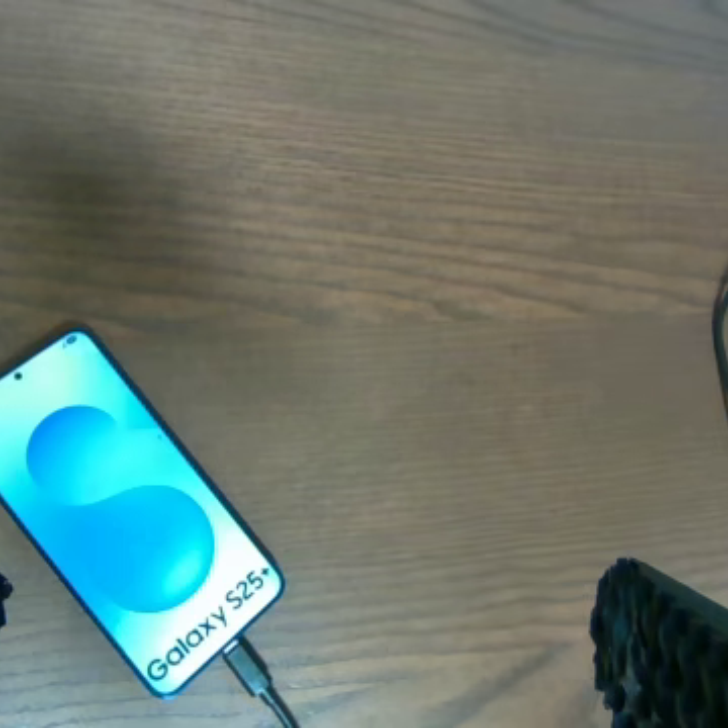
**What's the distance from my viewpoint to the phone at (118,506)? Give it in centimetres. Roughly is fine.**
Estimated at 29cm.

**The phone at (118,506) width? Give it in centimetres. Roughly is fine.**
About 8cm, judging by the image.

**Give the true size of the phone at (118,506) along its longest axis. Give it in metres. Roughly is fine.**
0.16m, roughly.

